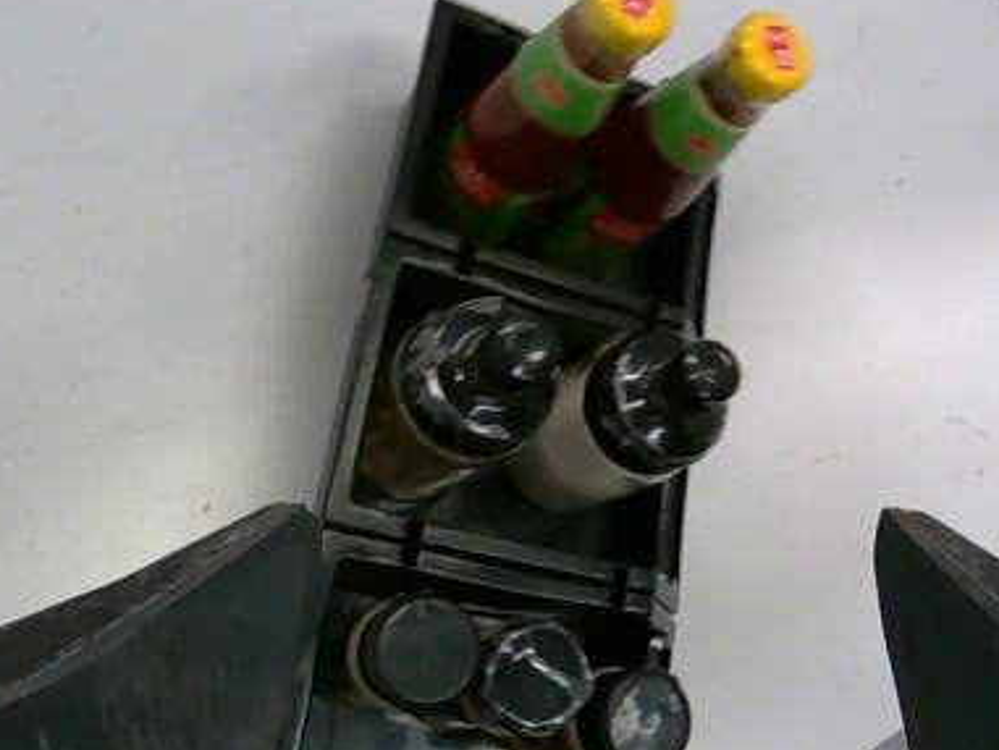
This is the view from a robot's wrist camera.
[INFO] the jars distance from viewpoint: 36.8 cm
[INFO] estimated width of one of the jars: 3.7 cm
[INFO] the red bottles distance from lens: 43.5 cm
